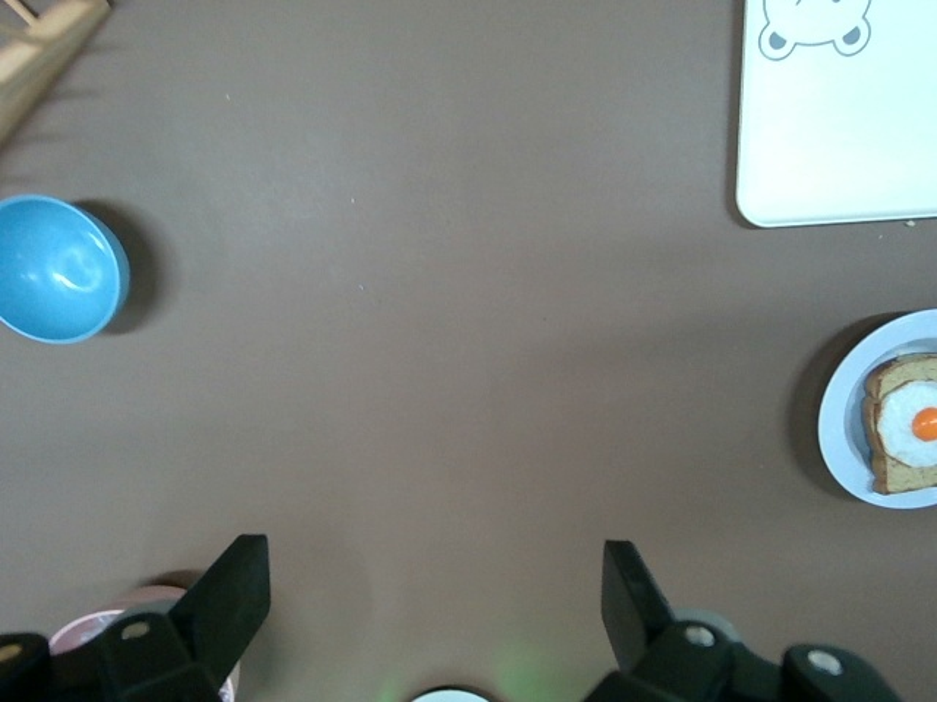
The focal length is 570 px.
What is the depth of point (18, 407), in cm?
60.2
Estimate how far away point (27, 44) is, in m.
0.499
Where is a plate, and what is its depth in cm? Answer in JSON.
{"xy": [842, 433], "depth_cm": 60.2}
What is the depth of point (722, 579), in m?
0.666
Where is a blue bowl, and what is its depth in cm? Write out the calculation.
Location: (57, 268)
Edges: (65, 202), (65, 342)
Size in pixels = 342 - 202 = 140 px
Actual size ≈ 13.4 cm
Depth = focal length × actual size / size in pixels = 570 × 13.4 / 140 = 54.6 cm
